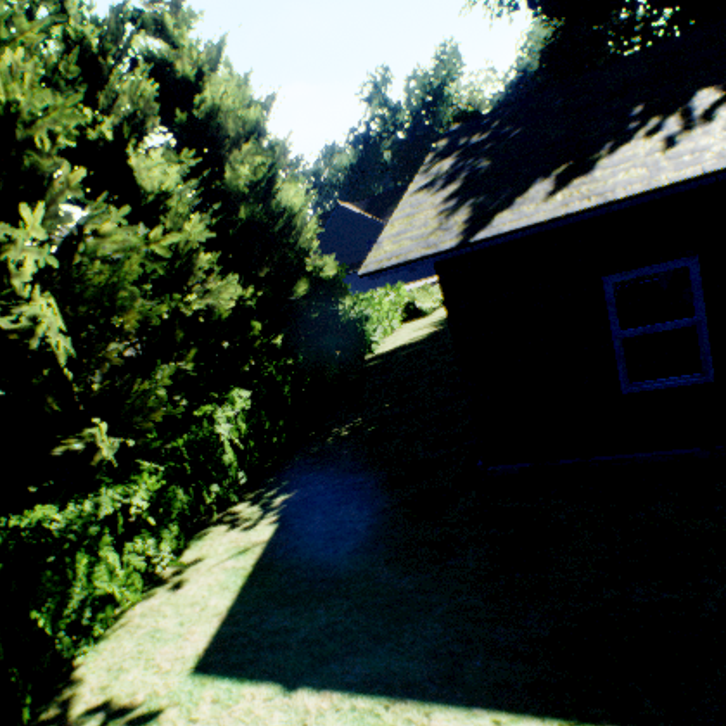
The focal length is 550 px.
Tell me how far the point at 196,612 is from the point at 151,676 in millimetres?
1146

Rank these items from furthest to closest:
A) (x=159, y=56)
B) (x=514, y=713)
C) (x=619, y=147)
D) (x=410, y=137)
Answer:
(x=410, y=137), (x=159, y=56), (x=619, y=147), (x=514, y=713)

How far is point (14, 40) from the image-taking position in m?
8.99

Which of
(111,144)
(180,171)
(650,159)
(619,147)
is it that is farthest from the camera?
(180,171)

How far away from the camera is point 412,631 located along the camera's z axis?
219 inches

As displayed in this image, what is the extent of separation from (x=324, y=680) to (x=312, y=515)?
3.95 meters

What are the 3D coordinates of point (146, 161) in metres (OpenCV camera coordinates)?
(-5.06, -4.60, 12.94)

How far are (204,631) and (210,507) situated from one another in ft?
11.7

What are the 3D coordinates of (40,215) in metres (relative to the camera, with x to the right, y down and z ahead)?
(-4.64, -2.09, 7.84)

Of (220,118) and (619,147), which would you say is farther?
(220,118)

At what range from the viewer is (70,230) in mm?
9258

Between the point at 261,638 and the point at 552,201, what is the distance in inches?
237

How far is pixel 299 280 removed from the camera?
64.1 ft

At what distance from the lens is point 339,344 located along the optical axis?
19.6m

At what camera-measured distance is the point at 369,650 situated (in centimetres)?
544

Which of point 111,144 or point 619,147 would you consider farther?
point 111,144

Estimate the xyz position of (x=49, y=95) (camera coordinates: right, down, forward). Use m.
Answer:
(-4.84, -4.06, 8.57)

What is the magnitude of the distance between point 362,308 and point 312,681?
19510mm

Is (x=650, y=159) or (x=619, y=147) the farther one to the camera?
(x=619, y=147)

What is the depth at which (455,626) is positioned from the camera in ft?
18.0

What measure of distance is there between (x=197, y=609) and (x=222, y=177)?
1510 centimetres

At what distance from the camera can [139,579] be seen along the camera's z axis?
767 centimetres

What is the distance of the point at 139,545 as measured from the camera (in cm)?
770
